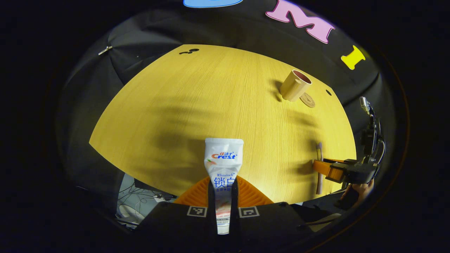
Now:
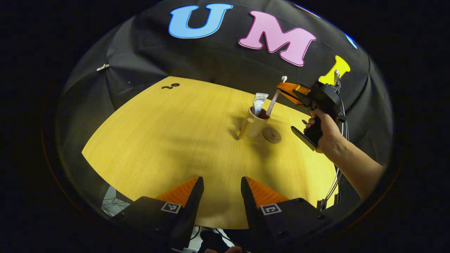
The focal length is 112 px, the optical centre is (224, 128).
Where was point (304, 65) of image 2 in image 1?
[328, 43]
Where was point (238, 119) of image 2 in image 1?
[275, 82]
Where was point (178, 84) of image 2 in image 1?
[197, 49]
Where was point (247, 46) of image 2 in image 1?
[274, 18]
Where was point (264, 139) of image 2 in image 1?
[302, 103]
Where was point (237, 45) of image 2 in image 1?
[264, 16]
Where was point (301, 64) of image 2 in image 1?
[325, 42]
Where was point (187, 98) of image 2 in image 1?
[213, 61]
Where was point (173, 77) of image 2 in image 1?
[189, 44]
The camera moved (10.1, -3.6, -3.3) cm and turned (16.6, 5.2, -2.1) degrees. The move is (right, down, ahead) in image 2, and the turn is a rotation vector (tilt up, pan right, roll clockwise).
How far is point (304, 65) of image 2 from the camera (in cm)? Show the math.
Match in image 1: (328, 43)
Lens distortion: too large to triangulate
Depth by eye ≈ 39.6 cm
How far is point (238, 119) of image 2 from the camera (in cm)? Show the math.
Match in image 1: (275, 82)
Lens distortion: too large to triangulate
Depth by eye ≈ 45.6 cm
